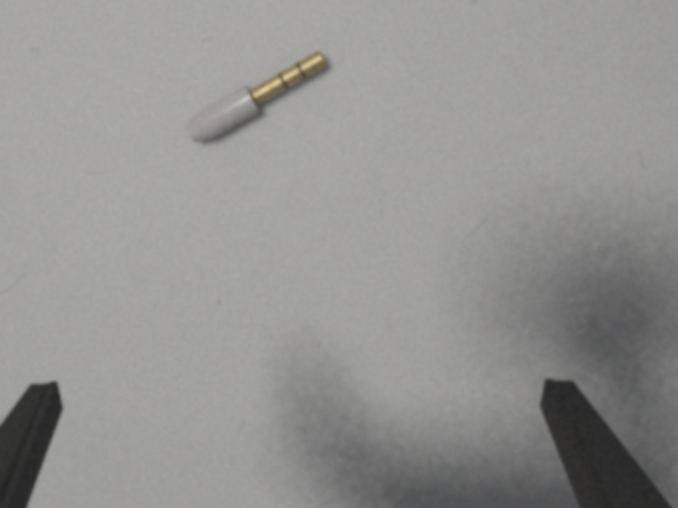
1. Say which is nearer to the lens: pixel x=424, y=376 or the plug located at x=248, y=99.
The plug located at x=248, y=99
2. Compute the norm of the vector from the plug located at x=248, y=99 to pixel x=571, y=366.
16.8 cm
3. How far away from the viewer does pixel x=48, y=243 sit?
30.5 cm
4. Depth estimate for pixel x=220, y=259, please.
30.8 cm
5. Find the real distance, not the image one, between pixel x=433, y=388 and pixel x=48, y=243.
16.7 cm
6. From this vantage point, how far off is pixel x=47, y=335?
31.5 cm
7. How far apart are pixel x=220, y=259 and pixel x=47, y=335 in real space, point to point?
8.1 cm
